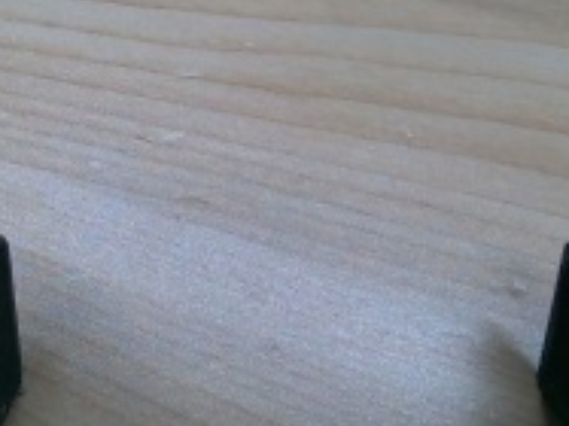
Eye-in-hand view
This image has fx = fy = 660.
### The surface at (397, 31) — depth? (in millimeters)
139 millimeters.

### Compute the depth difference, the surface at (244, 19) minus the surface at (50, 196). (in millimeters)
25 millimeters.

### Give the depth of the surface at (77, 92) relative to the camera. (in millimeters)
125 millimeters.

### From the surface at (366, 168), how far is the surface at (28, 68)? (in millimeters)
68 millimeters.

### what depth is the surface at (28, 68) at
(in millimeters)
127 millimeters.

### Report the depth value at the surface at (366, 168). (in millimeters)
122 millimeters.

### Tell me the distance from the viewpoint to the surface at (56, 208). (in millimeters)
112 millimeters.

### The surface at (397, 31) to the surface at (56, 208), how far? (in millimeters)
77 millimeters.

